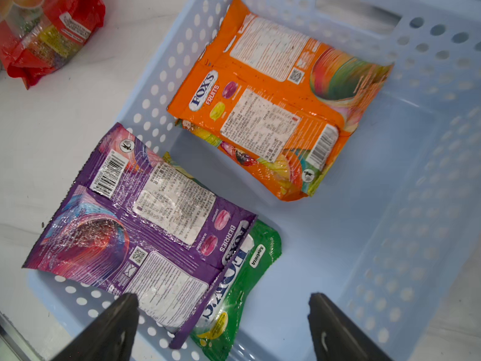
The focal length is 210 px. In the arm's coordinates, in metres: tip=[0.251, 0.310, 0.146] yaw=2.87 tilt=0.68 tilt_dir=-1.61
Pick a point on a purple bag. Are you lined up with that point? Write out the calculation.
Purple bag: at (141, 232)
Where the gripper would land if it went straight down: (245, 265)
Offset right in the picture ≈ -0.086 m
Offset up in the picture ≈ 0.028 m
Picture right, in the arm's axes = (cos(yaw), sin(yaw)) = (cos(2.87), sin(2.87)) = (-0.963, 0.268)
Picture up, in the arm's axes = (-sin(yaw), cos(yaw)) = (-0.268, -0.963)
Move = offset right × picture right + offset up × picture up = -0.086 × (-0.963, 0.268) + 0.028 × (-0.268, -0.963) = (0.075, -0.050) m
New position = tip + move = (0.251, 0.310) + (0.075, -0.050) = (0.326, 0.260) m
Length of the move = √(0.075² + (-0.050)²) = 0.090 m
Lined up (within 0.02 m)? 0.090 ≥ 0.02, so no
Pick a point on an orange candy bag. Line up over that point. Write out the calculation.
Orange candy bag: at (275, 96)
Where the gripper would land if it went straight down: (245, 265)
Offset right in the picture ≈ 0.033 m
Offset up in the picture ≈ 0.146 m
Picture right, in the arm's axes = (cos(yaw), sin(yaw)) = (cos(2.87), sin(2.87)) = (-0.963, 0.268)
Picture up, in the arm's axes = (-sin(yaw), cos(yaw)) = (-0.268, -0.963)
Move = offset right × picture right + offset up × picture up = 0.033 × (-0.963, 0.268) + 0.146 × (-0.268, -0.963) = (-0.071, -0.132) m
New position = tip + move = (0.251, 0.310) + (-0.071, -0.132) = (0.180, 0.178) m
Length of the move = √((-0.071)² + (-0.132)²) = 0.150 m
Lined up before moving (within 0.02 m)? 0.150 ≥ 0.02, so no
